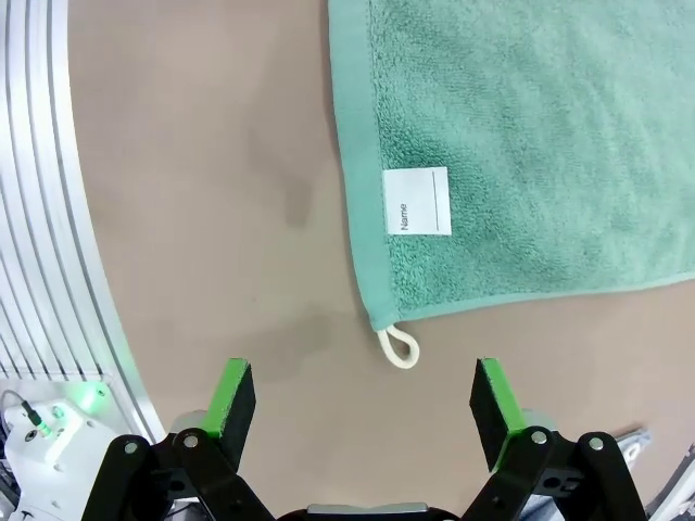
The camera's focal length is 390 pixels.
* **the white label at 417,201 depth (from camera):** 18.8 centimeters.
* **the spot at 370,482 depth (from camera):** 26.8 centimeters.
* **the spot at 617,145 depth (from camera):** 18.7 centimeters.
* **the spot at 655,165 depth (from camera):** 19.4 centimeters.
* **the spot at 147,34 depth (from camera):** 14.7 centimeters.
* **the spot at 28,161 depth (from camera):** 27.6 centimeters.
